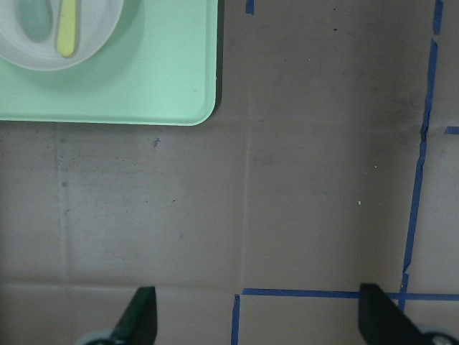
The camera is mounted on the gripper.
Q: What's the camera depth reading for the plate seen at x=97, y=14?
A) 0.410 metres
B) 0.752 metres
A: A) 0.410 metres
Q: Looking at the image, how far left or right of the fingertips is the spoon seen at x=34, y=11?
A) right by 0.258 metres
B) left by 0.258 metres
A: B) left by 0.258 metres
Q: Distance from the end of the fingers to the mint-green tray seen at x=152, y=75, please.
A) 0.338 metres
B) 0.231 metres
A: A) 0.338 metres
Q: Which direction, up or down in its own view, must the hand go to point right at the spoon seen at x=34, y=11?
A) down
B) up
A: B) up
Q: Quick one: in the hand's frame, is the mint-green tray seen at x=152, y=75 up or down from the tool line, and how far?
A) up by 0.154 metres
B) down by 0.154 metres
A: A) up by 0.154 metres
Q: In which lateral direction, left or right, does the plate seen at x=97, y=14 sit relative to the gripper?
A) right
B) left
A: B) left
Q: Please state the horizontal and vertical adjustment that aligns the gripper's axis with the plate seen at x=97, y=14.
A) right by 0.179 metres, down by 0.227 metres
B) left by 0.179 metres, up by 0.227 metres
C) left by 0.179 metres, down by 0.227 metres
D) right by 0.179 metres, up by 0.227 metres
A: B) left by 0.179 metres, up by 0.227 metres
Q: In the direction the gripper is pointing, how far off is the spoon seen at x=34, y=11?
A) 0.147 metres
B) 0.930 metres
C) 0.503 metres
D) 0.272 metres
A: D) 0.272 metres
